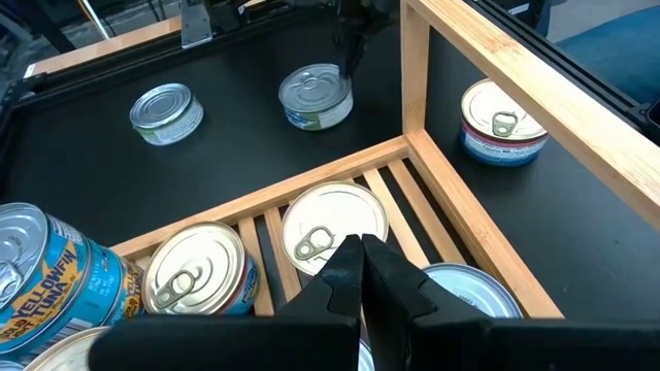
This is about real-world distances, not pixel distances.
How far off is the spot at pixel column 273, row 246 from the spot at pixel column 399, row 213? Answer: 4.7 in
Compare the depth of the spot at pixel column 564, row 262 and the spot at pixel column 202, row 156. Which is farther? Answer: The spot at pixel column 202, row 156
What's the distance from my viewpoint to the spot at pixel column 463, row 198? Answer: 10.9 in
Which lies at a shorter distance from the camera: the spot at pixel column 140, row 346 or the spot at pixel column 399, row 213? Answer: The spot at pixel column 140, row 346
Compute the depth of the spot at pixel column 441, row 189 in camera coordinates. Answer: 11.3 in
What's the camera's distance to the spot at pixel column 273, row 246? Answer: 12.1 in
